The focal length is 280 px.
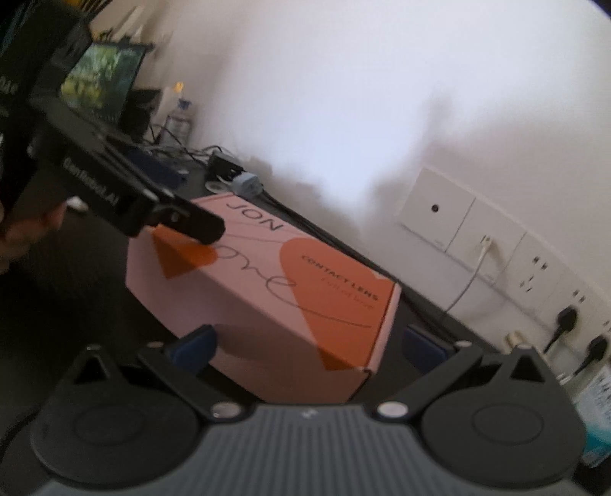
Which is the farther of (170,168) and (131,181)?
(170,168)

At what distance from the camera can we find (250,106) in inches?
20.07

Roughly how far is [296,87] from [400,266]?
0.364 meters

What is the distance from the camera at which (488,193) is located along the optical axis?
12.34 inches

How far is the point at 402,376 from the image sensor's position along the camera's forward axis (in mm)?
214

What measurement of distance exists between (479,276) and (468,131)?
0.659ft

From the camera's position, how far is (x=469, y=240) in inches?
13.18

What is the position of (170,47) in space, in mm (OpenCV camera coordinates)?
(-448, -698, 648)

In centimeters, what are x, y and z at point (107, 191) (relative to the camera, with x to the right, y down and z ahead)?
(-8.2, -2.8, 9.3)

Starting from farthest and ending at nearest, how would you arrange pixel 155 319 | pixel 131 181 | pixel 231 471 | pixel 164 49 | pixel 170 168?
pixel 164 49, pixel 170 168, pixel 155 319, pixel 131 181, pixel 231 471

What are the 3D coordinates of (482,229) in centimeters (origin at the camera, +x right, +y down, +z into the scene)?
(23.3, -4.0, 32.4)

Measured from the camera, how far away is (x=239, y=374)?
136mm

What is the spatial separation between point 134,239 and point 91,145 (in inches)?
2.66

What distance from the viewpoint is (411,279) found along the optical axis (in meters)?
0.392

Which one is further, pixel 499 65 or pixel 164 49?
pixel 164 49

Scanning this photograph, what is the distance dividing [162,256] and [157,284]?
0.63 inches

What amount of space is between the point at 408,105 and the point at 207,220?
13.75 inches

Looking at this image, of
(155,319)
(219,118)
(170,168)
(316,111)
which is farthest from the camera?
(219,118)

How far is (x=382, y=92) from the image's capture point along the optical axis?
36.8 cm

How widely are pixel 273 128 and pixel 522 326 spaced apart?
532mm

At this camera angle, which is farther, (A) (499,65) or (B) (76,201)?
(A) (499,65)

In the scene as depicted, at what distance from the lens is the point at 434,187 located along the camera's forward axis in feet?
1.158

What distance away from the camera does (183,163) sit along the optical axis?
472 mm
